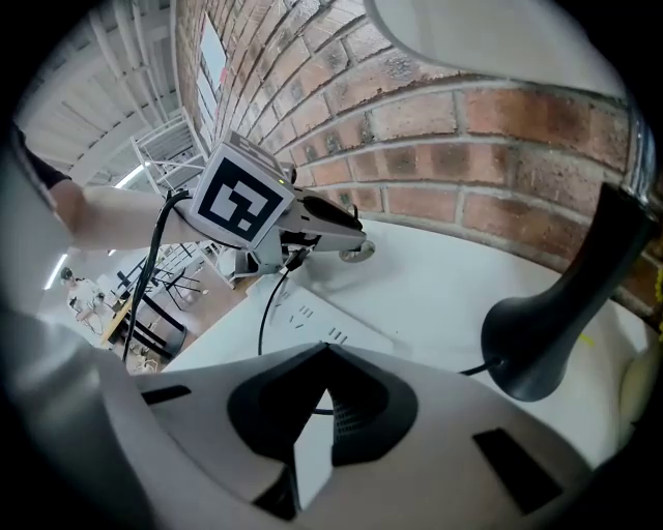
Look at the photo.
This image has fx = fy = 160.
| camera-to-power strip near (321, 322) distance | 13 centimetres |
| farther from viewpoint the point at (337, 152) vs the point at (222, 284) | The point at (222, 284) |
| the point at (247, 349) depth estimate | 17 centimetres |
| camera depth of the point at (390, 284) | 17 centimetres |
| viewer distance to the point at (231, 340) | 18 centimetres |
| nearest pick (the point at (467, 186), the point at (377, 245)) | The point at (467, 186) |
